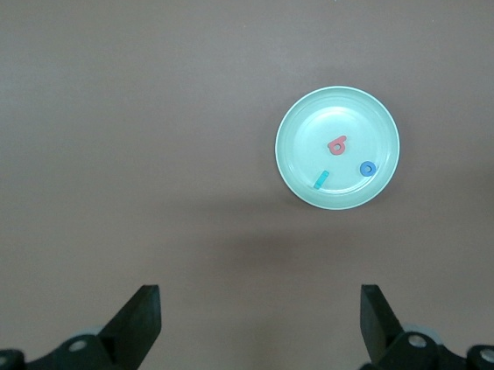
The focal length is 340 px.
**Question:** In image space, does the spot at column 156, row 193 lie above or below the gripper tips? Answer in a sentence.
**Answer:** In the picture, the spot at column 156, row 193 is above the gripper tips.

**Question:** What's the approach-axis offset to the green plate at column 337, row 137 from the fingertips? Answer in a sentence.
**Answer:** In the gripper's forward direction, the gap from the tips to the green plate at column 337, row 137 measures 40.0 centimetres.

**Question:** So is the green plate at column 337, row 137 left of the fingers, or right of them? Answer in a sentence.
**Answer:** Aligning the TCP with the green plate at column 337, row 137 requires a shift to the right.

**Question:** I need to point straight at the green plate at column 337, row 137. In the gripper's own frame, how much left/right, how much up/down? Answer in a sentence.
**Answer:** Move the gripper 9.9 centimetres to the right and 7.0 centimetres up.

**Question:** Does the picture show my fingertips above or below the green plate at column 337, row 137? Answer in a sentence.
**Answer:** In the picture, the fingertips are below the green plate at column 337, row 137.

